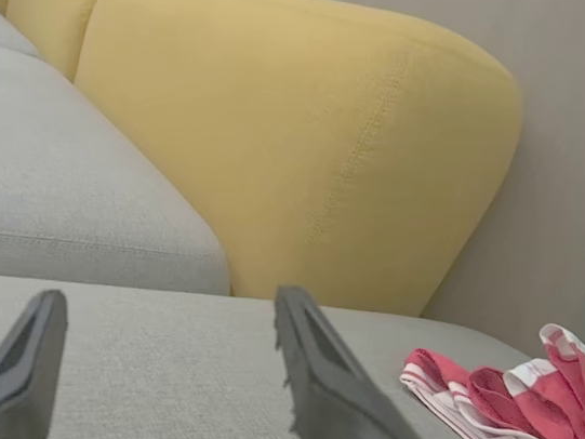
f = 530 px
Which is more close to camera, point (373,39) or point (212,71)? Format: JSON
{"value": "point (373,39)"}
Depth ordering question: the beige panel located at (555,62) in front of point (185,24) relative to the camera? Format: JSON
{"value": true}
Which is at a greater distance from the camera, point (311,408) or point (514,241)? Format: JSON
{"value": "point (514,241)"}
Which of these is closer to the viewer: point (273,161) or point (25,239)? Format: JSON
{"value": "point (25,239)"}
